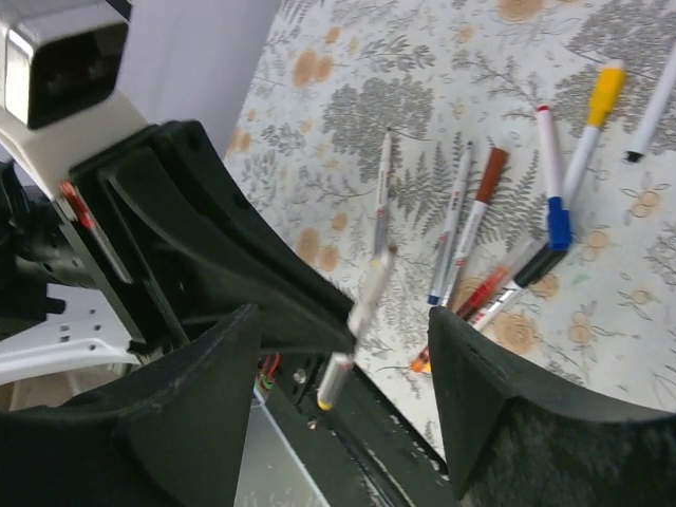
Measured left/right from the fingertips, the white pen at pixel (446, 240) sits 3 inches to the right.
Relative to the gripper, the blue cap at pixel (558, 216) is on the right.
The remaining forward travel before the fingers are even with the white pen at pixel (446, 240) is 6 inches.
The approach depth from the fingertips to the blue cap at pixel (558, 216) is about 5 inches.
